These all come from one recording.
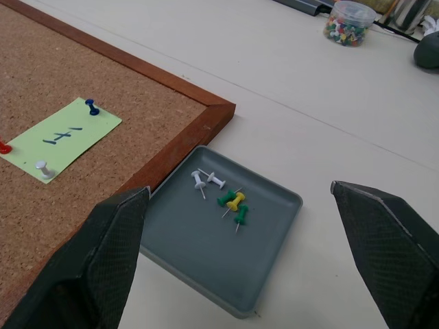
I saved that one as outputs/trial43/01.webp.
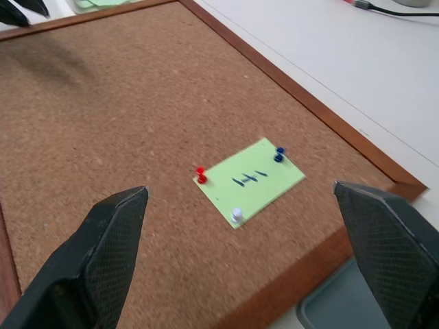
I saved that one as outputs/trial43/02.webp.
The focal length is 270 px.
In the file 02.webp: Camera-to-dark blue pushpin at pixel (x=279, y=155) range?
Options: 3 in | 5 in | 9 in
9 in
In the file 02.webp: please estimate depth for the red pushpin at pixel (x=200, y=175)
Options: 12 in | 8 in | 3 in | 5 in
8 in
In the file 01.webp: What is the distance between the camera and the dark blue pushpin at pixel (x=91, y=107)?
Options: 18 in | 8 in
8 in
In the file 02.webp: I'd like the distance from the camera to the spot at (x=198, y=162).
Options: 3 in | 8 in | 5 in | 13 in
8 in
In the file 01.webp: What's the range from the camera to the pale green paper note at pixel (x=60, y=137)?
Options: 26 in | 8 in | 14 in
8 in
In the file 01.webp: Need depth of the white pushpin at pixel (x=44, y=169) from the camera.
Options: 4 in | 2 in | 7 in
7 in
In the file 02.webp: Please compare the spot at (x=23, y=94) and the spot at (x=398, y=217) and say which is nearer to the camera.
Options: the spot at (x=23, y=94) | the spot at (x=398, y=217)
the spot at (x=398, y=217)
